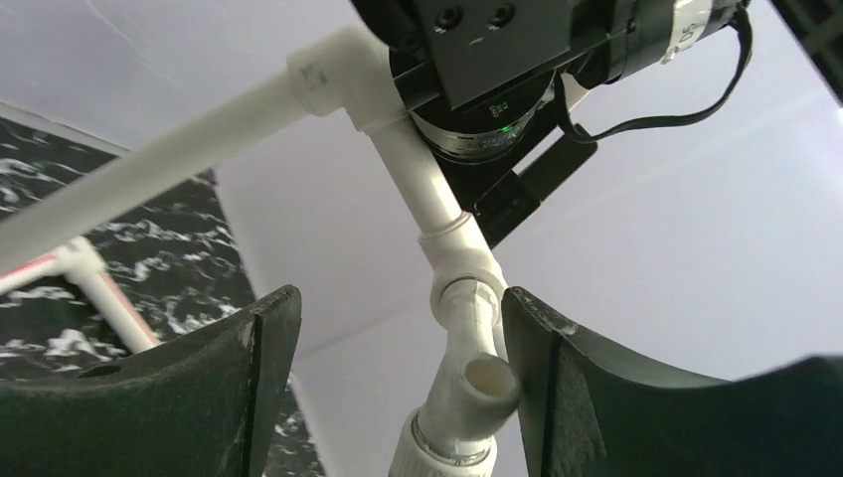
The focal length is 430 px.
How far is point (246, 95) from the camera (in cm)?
21.6
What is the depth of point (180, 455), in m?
0.073
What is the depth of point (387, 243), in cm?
74.0
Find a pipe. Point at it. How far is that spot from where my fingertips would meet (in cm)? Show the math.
Where the fingertips would meet: at (399, 294), depth ~ 14.9 cm
Pipe: at (138, 176), depth ~ 22.2 cm
Ahead = object depth - fingertip depth = 22.2 - 14.9 = 7.3 cm
Right of the fingertips ~ -14.0 cm
Down from the fingertips ~ -5.2 cm
Distance = sqrt(ahead**2 + right**2 + down**2) = sqrt(7.3**2 + (-14.0)**2 + (-5.2)**2) = 16.6 cm
